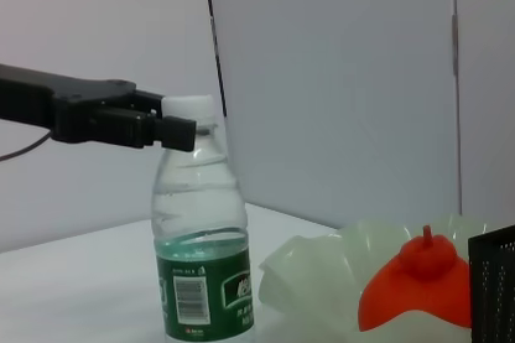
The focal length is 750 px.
Operator: Taking the fruit plate at <313, 282> as the fixed target, in which direction, right or left, must the bottle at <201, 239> travel within the frame?
Robot: right
Operator: Image-space vertical direction needed to move the green label onto the bottle: up or down?
Robot: up
Operator: Please say whether the fruit plate at <313, 282> appears left or right of the green label in the photo.
Robot: right
Operator: Is the gripper opening of 3 centimeters too narrow to fit around the green label?
Robot: yep
